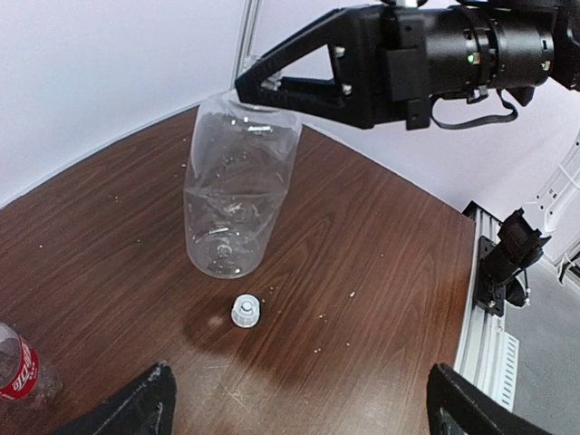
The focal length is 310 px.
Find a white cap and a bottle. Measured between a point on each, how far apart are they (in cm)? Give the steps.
White cap: at (246, 305), depth ≈ 33.4 cm
Bottle: at (245, 144), depth ≈ 18.1 cm
Offset across the image ≈ 14.2 cm
Depth offset = 33.4 − 18.1 = 15.3 cm
Straight-line distance = √(offset across the image² + depth offset²) = √(14.2² + 15.3²) = 20.9 cm
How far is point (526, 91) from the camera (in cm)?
15.1
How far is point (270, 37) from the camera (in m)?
0.685
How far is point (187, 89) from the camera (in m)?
0.648
